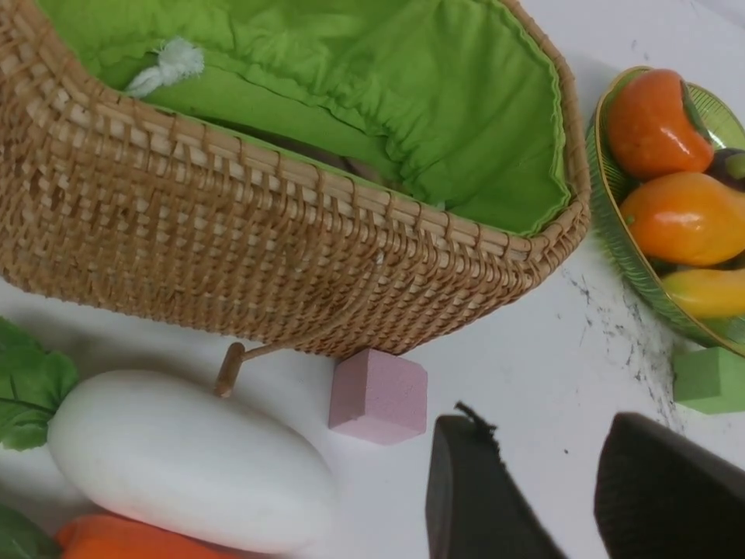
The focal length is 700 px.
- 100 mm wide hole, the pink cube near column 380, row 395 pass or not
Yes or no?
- yes
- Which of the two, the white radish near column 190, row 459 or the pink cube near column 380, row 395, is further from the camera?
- the pink cube
